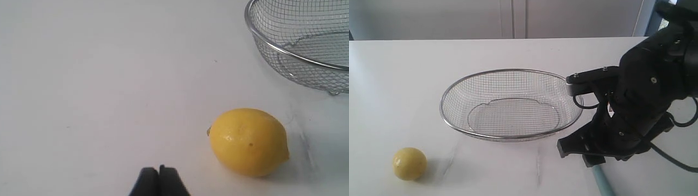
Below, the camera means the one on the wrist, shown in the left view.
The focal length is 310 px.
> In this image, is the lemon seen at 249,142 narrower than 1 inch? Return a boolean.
False
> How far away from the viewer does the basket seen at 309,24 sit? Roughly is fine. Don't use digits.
Seventeen inches
